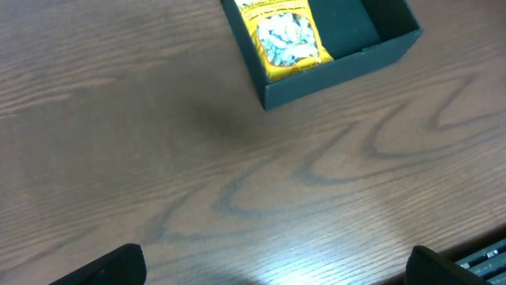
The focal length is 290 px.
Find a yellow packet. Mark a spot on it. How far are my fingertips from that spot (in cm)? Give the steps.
Where the fingertips would meet: at (270, 261), depth ≈ 9.5 cm
Yellow packet: at (277, 18), depth ≈ 37.4 cm
Ahead = object depth − fingertip depth = 37.4 − 9.5 = 27.9 cm
Right of the fingertips ≈ 0.6 cm
Down from the fingertips ≈ -21.8 cm
Distance = √(ahead² + right² + down²) = √(27.9² + 0.6² + (-21.8)²) = 35.4 cm
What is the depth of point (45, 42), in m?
0.400
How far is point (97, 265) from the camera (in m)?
0.075
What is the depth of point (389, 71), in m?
0.404
